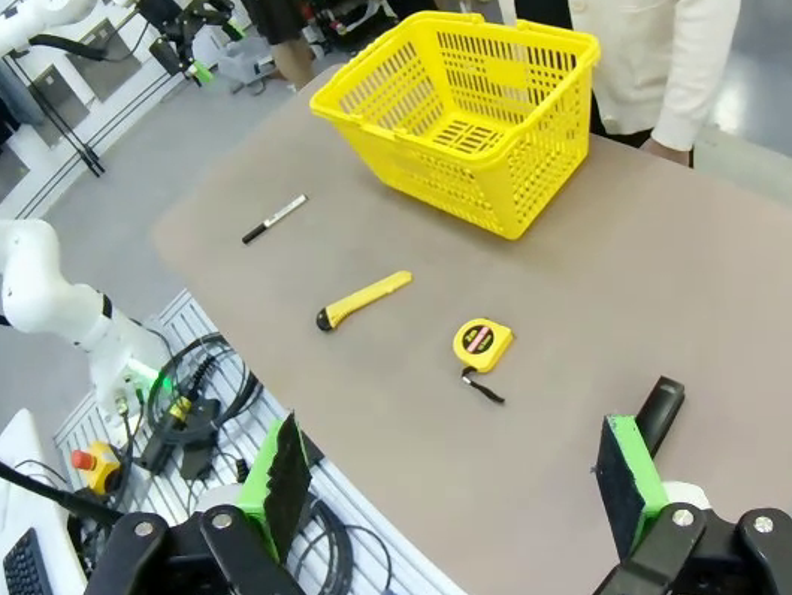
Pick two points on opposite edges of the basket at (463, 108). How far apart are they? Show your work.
Physical span ≈ 27.8 cm
Edge pixels: (417, 198), (495, 25)
Apparent span = √((495 - 417)² + (198 - 25)²) = 190 px
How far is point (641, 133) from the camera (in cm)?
91.4
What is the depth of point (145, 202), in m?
3.00
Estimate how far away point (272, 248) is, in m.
0.88
